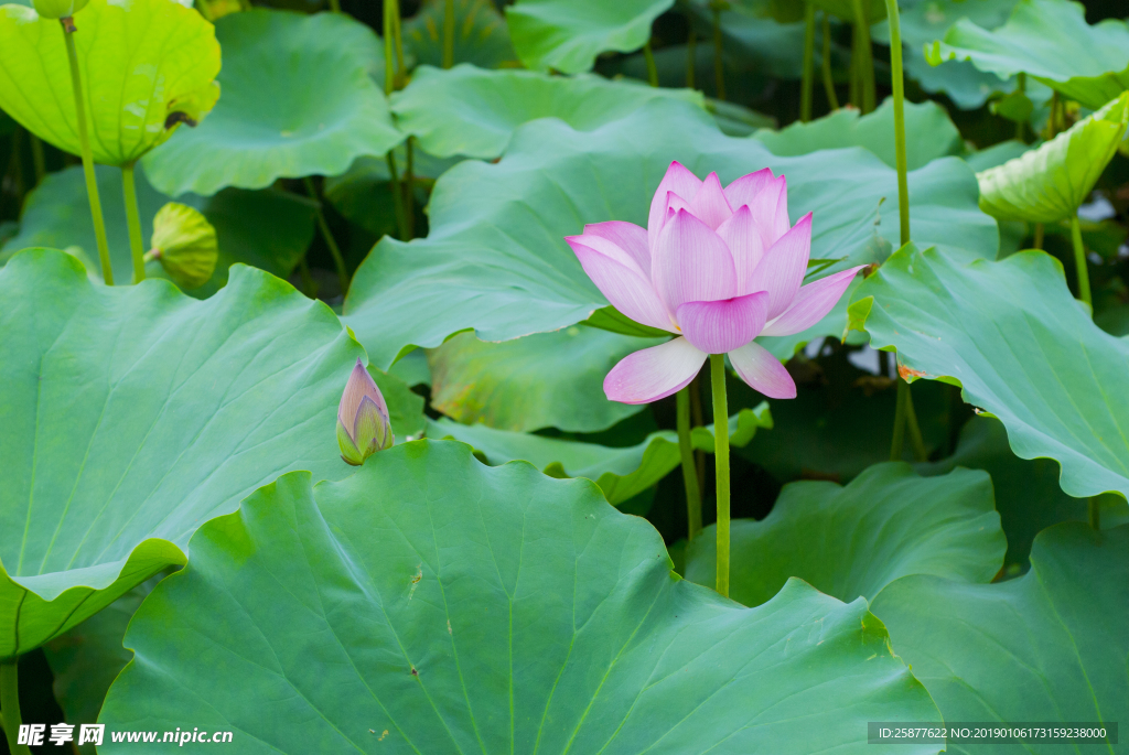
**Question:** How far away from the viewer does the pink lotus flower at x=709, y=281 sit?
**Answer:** It's about 786 mm away.

